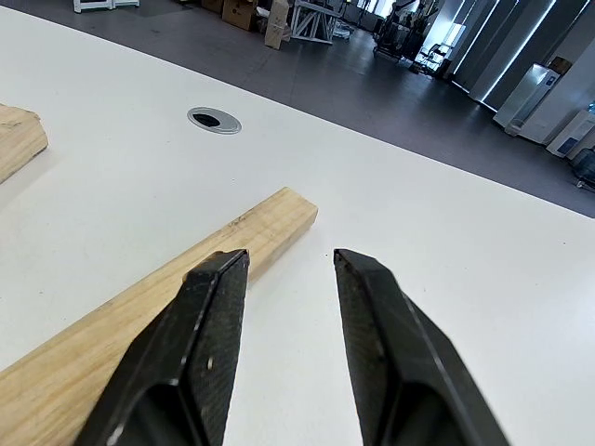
Give me the range from the camera to pixel column 394, row 163. (in meters) Number only.
=> 0.394
what depth is pixel column 105, row 203 at
(in meters) Number only.
=> 0.190
How far off is pixel column 85, row 396 from whoever took this picture? (in meters) Number only.
=> 0.098
Going by depth from the camera, is pixel column 271, row 282 the nearer one relative to pixel column 469, row 180? (Y/N)
=> Y
